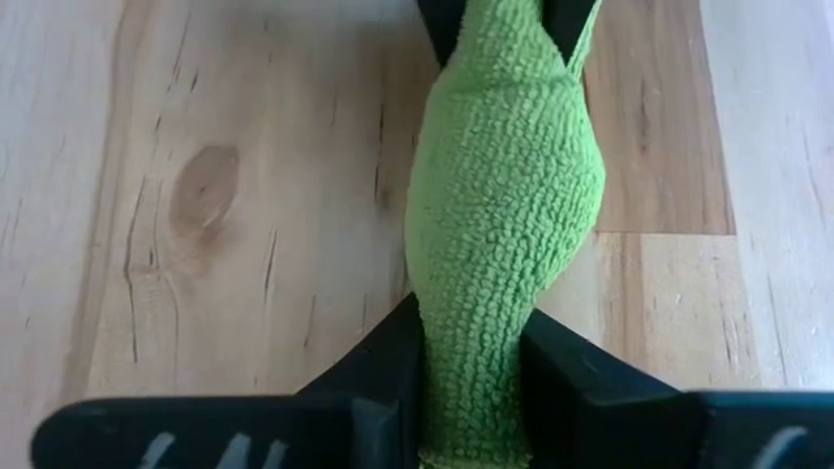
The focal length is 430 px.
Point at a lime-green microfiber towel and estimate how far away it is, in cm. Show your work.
Location: (508, 173)
Edge pixels: (406, 224), (579, 243)
Size in the image = sqrt((579 - 406)^2 + (243 - 224)^2) = 174 px
Real size: about 3.8 cm
Distance from the camera = focal length * real size / size in the image = 430 * 3.8 / 174 = 9.4 cm
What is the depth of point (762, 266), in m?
0.121
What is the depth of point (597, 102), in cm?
13.1
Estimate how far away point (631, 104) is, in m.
0.132
